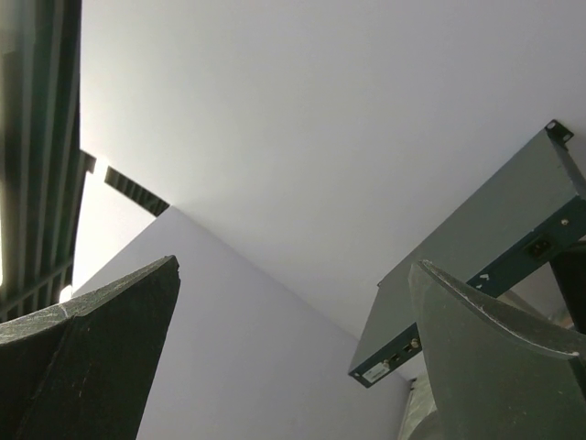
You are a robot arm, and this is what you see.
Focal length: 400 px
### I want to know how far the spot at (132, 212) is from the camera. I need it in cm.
Maybe 134.4 centimetres.

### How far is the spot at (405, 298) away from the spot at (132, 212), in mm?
1005 millimetres or so.

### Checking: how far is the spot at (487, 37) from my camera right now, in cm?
The camera is 60.0 centimetres from the spot at (487, 37).

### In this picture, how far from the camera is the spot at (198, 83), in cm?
91.9 centimetres.

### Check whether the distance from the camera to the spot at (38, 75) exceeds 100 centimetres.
yep

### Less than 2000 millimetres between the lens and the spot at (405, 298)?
yep

